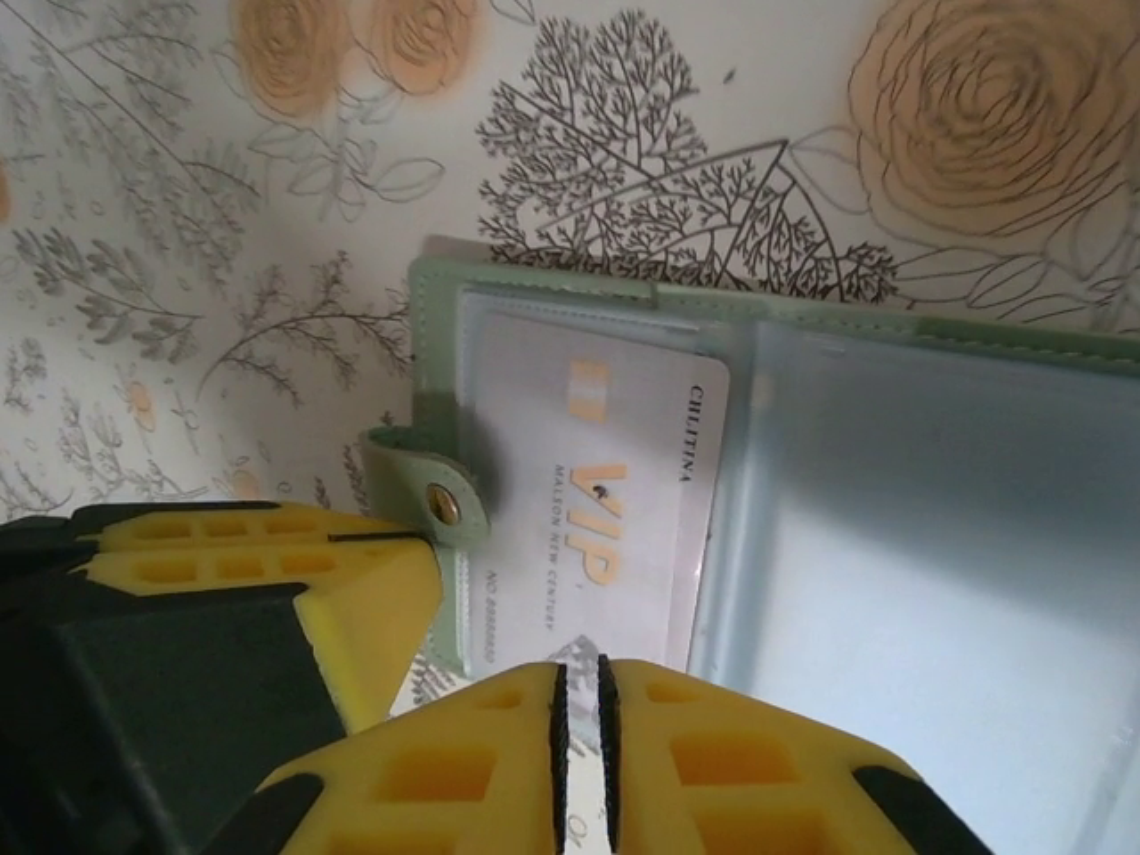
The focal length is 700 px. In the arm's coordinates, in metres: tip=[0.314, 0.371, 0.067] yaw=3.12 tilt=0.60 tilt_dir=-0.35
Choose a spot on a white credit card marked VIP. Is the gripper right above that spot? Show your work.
White credit card marked VIP: pixel (599, 428)
Spot straight below the gripper: (708, 567)
Gap right in the picture ~ -0.023 m
Gap up in the picture ~ 0.024 m
Picture right, in the arm's axes = (cos(yaw), sin(yaw)) = (cos(3.12), sin(3.12)) = (-1.000, 0.022)
Picture up, in the arm's axes = (-sin(yaw), cos(yaw)) = (-0.022, -1.000)
Move = gap right * picture right + gap up * picture up = -0.023 * (-1.000, 0.022) + 0.024 * (-0.022, -1.000) = (0.022, -0.025) m
New position = tip + move = (0.314, 0.371) + (0.022, -0.025) = (0.336, 0.346) m
Distance to move = sqrt(0.022**2 + (-0.025)**2) = 0.033 m
Lined up (within 0.02 m)? 0.033 >= 0.02, so no
